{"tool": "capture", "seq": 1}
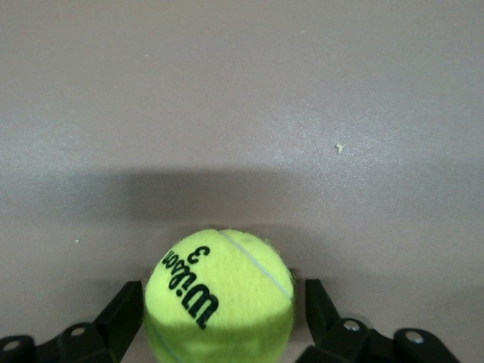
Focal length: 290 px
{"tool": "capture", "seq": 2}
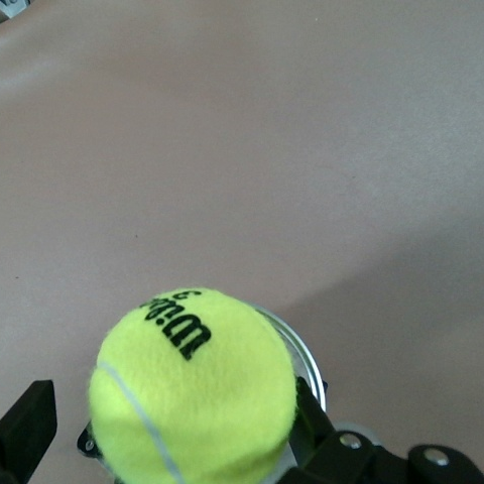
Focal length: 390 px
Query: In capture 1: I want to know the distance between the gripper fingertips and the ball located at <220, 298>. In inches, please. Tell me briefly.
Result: The straight-line distance between the gripper tips and the ball located at <220, 298> is 2.0 inches.
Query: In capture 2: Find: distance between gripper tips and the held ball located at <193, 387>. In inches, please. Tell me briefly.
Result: The held ball located at <193, 387> is located 2.0 inches from the end effector's fingertips.
